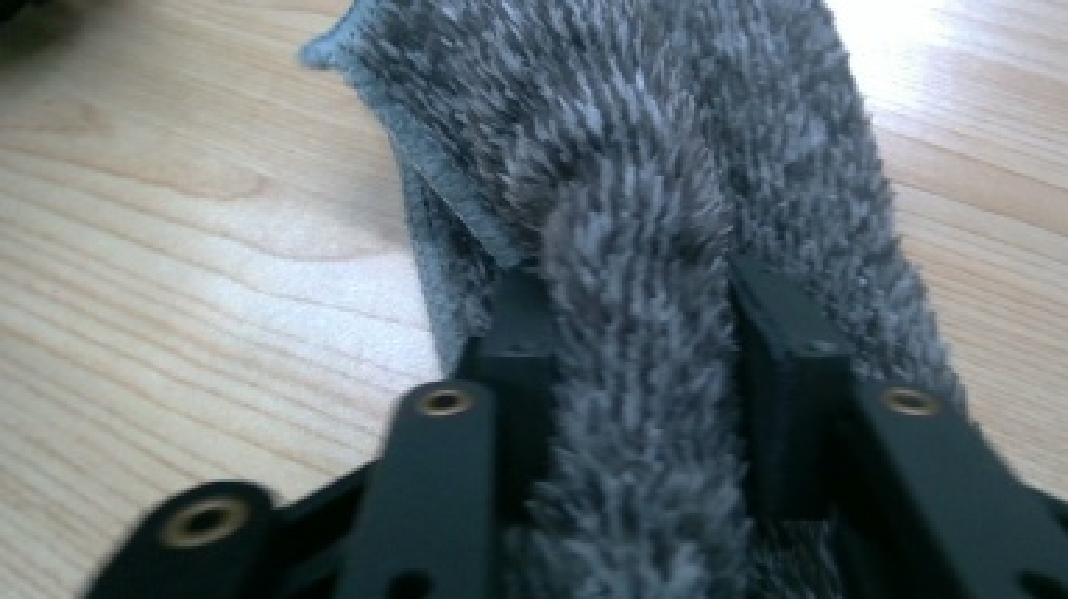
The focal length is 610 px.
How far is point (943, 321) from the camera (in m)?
0.117
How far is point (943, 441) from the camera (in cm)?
6.0
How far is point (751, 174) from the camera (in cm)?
10.4
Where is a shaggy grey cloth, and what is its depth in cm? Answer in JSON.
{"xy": [609, 93], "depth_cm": 8.8}
